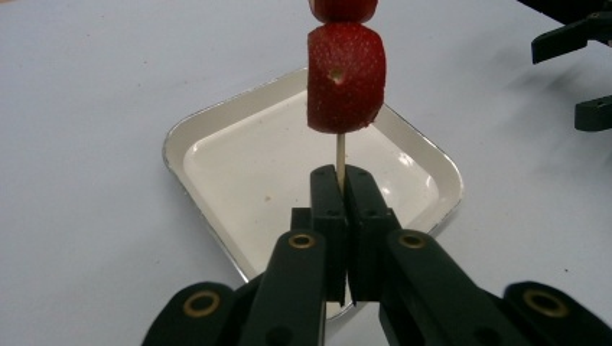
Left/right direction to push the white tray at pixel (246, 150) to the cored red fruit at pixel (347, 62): right.
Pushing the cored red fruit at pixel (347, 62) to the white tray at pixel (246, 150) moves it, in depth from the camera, farther
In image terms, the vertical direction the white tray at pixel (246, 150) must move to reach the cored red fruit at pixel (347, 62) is up.
